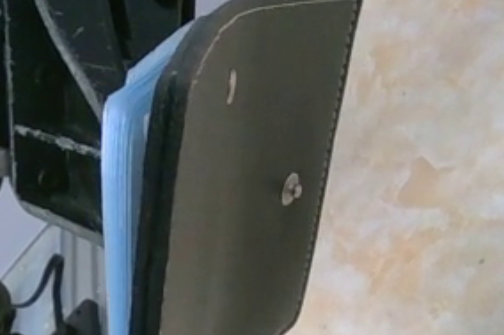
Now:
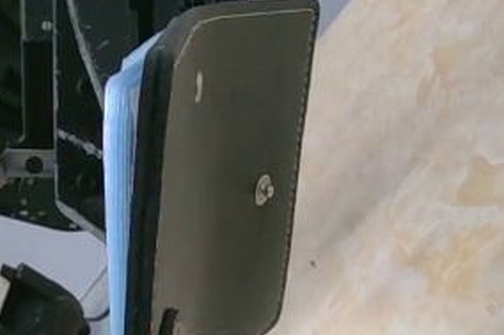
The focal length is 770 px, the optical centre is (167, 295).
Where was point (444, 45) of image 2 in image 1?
[385, 43]
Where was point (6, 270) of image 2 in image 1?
out of view
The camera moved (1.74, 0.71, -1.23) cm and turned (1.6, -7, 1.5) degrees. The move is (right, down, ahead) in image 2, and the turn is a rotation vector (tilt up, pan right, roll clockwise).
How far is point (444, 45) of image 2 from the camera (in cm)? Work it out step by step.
Same point in image 1: (385, 43)
Lens distortion: small
Without the rotation = (385, 43) rotated by (-1.6, 7, -1.5) degrees = (481, 49)
Disparity in x = 481 − 444 = 37 px
Pixels from centre = 481 − 167 = 314 px
Depth = (focal length × move right − pixels from centre × move ahead) ÷ disparity = (770 × 1.74 − 314 × (-1.23)) ÷ 37 = (1339.8 − (-386.22)) ÷ 37 = 1726.02 ÷ 37 = 46.6 cm
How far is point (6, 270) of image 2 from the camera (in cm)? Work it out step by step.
Same point in image 1: out of view, so can't triangulate
Depth by eye ≈ 51.8 cm
